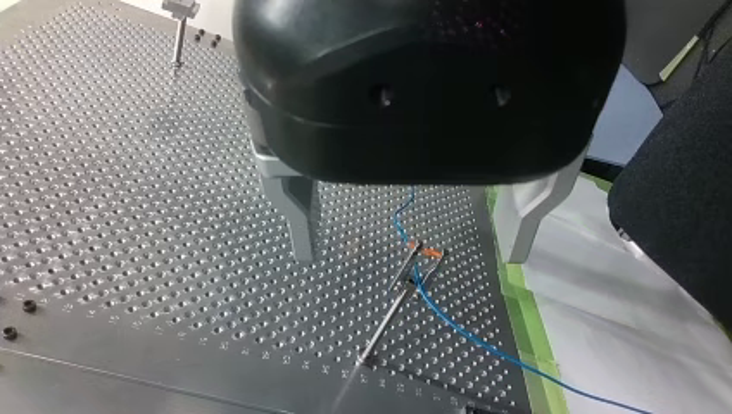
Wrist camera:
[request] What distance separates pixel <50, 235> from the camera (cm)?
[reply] 51.8
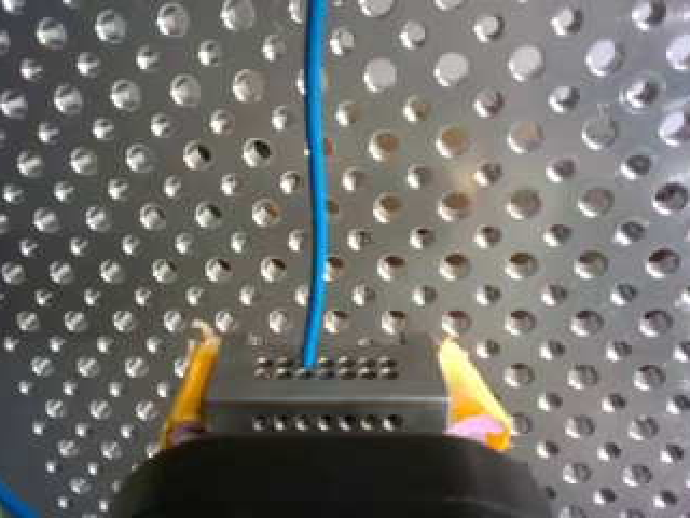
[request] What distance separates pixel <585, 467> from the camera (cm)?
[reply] 23.5
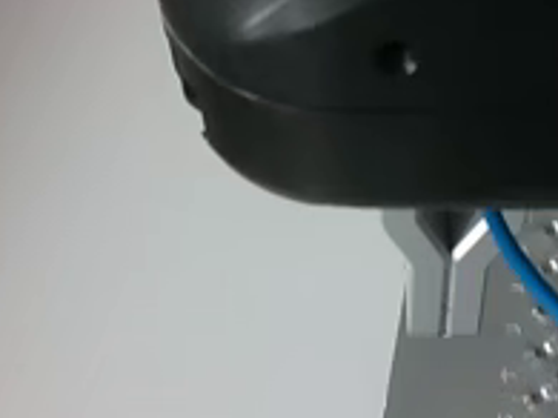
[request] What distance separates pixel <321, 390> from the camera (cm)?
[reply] 37.3
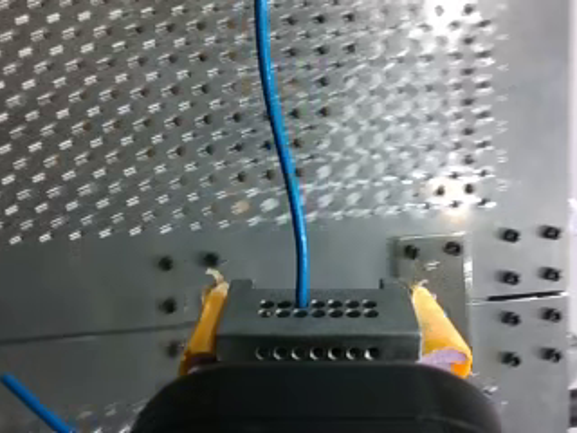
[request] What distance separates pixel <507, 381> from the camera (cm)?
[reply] 39.0
